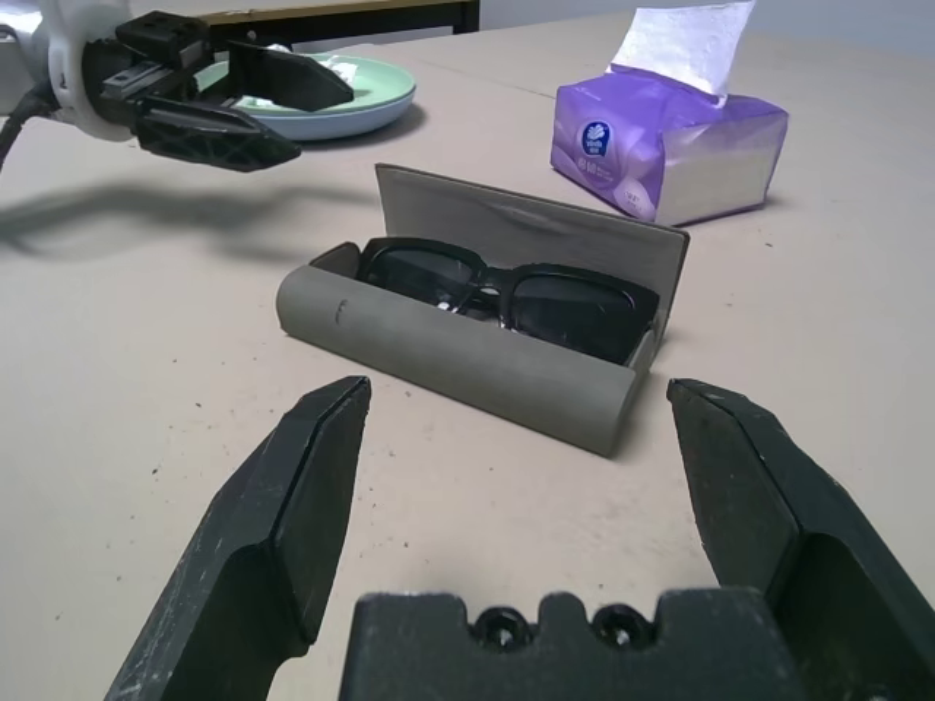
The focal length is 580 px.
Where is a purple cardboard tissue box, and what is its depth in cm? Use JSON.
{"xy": [677, 154], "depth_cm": 32.7}
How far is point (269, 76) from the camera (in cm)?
32.8
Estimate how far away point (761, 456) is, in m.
0.091
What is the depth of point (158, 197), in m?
0.364
